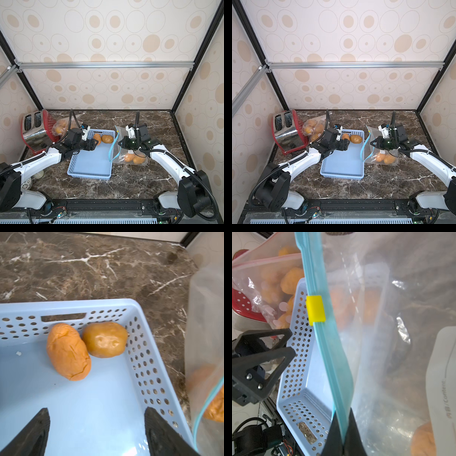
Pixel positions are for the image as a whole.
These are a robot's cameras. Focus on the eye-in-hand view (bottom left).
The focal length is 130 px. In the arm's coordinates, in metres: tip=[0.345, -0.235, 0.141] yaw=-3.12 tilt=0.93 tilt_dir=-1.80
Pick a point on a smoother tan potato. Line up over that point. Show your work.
Smoother tan potato: pixel (105, 339)
Where the gripper would land: (73, 408)
Offset right in the picture ≈ 0.039 m
Offset up in the picture ≈ 0.097 m
Picture right, in the arm's axes = (cos(yaw), sin(yaw)) = (cos(-3.12), sin(-3.12)) = (-1.000, -0.022)
Picture up, in the arm's axes = (-sin(yaw), cos(yaw)) = (0.022, -1.000)
Move = offset right · picture right + offset up · picture up = 0.039 · (-1.000, -0.022) + 0.097 · (0.022, -1.000) = (-0.037, -0.098) m
Target = tip + move = (0.345, -0.235) + (-0.037, -0.098) = (0.308, -0.333) m
Distance to move = √((-0.037)² + (-0.098)²) = 0.105 m
Lined up before the move (within 0.02 m)? 0.105 ≥ 0.02, so no
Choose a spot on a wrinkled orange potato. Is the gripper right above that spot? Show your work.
Wrinkled orange potato: pixel (68, 352)
Where the gripper would land: (73, 408)
Offset right in the picture ≈ -0.019 m
Offset up in the picture ≈ 0.069 m
Picture right, in the arm's axes = (cos(yaw), sin(yaw)) = (cos(-3.12), sin(-3.12)) = (-1.000, -0.022)
Picture up, in the arm's axes = (-sin(yaw), cos(yaw)) = (0.022, -1.000)
Move = offset right · picture right + offset up · picture up = -0.019 · (-1.000, -0.022) + 0.069 · (0.022, -1.000) = (0.021, -0.069) m
Target = tip + move = (0.345, -0.235) + (0.021, -0.069) = (0.366, -0.304) m
Distance to move = √(0.021² + (-0.069)²) = 0.072 m
Lined up (within 0.02 m)? 0.072 ≥ 0.02, so no
